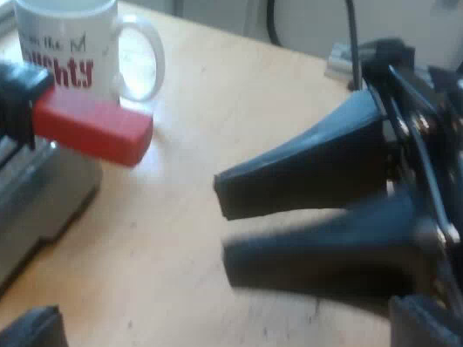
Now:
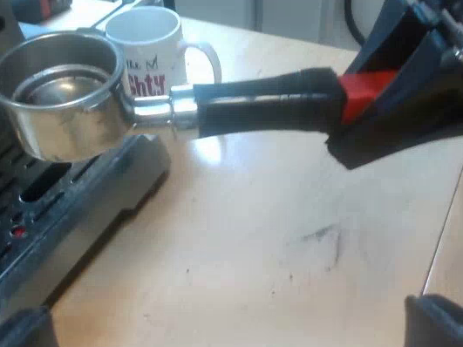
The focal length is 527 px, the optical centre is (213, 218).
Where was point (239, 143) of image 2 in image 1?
[185, 154]
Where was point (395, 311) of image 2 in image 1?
out of view
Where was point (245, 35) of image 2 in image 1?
[185, 25]
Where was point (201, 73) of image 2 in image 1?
[134, 65]
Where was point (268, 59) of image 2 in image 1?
[212, 55]
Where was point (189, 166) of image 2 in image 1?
[125, 179]
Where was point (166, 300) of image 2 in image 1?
out of view
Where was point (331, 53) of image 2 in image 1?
[283, 54]
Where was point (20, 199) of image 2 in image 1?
out of view
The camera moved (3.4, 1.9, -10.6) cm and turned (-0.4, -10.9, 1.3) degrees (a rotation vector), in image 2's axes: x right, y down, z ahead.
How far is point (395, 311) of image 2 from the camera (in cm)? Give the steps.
Same point in image 1: out of view, so can't triangulate
Depth ~ 39.9 cm
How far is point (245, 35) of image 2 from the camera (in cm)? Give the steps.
Same point in image 1: (185, 25)
Lens distortion: small
With the camera's turn undone = (185, 25) rotated by (0.4, 10.9, -1.3) degrees = (281, 19)
Shift in x = 281 - 245 = 36 px
Pixels from centre = 281 - 213 = 68 px
Depth = (focal length * move right - pixels from centre * move ahead) / shift = (527 * 3.4 - 68 * (-10.6)) / 36 = (1791.8 - (-720.8)) / 36 = 2512.6 / 36 = 69.8 cm
